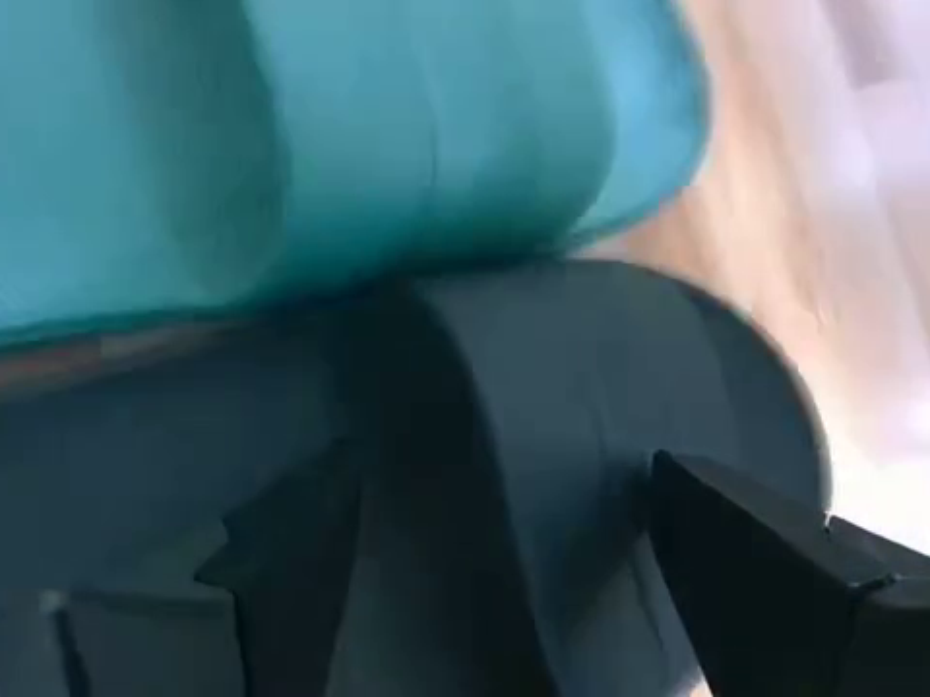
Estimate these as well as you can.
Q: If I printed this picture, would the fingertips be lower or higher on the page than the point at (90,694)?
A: higher
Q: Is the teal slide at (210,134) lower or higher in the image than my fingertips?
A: higher
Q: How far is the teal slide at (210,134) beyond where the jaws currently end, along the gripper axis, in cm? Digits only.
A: 2.1
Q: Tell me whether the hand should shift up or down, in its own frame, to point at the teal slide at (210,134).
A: up
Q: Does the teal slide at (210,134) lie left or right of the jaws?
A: left
